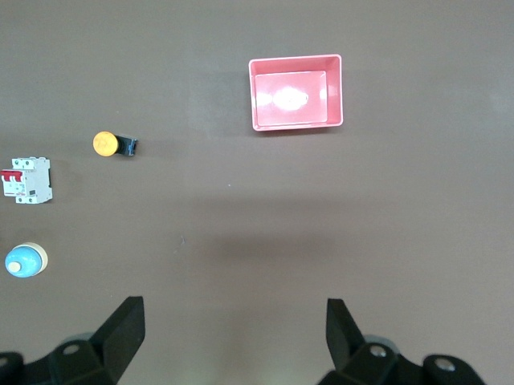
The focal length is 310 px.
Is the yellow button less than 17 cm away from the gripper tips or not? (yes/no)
No.

